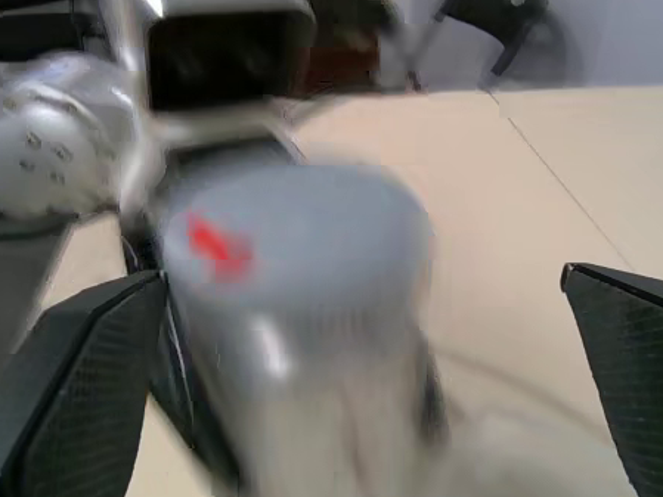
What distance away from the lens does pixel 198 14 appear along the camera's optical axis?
13.1 centimetres

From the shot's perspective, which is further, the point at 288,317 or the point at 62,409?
the point at 288,317

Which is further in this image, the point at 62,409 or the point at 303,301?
the point at 303,301

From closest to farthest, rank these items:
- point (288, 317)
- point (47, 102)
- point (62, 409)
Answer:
point (62, 409) < point (288, 317) < point (47, 102)

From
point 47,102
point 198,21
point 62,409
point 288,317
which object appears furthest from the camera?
point 47,102

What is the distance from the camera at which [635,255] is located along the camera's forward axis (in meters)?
0.410

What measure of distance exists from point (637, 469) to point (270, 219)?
2.71 inches

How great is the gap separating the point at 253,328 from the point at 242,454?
0.032 metres

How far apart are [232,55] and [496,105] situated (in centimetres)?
52.9

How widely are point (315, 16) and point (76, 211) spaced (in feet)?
0.518

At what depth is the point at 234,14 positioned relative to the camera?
0.443ft

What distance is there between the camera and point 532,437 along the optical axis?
0.289 meters

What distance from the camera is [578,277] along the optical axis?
0.319ft

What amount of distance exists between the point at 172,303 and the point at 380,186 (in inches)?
1.76

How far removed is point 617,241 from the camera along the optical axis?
425mm

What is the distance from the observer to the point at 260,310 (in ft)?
0.306

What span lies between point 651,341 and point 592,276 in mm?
17

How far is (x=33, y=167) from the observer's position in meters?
0.230

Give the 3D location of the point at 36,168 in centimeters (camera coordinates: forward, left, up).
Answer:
(23.0, 11.8, 3.2)

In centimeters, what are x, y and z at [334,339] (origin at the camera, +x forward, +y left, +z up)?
(9.6, 0.0, -1.5)

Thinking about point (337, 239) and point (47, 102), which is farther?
point (47, 102)

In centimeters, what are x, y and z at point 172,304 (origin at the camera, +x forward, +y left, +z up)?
(10.6, 2.9, -1.0)

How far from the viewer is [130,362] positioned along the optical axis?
8.2cm
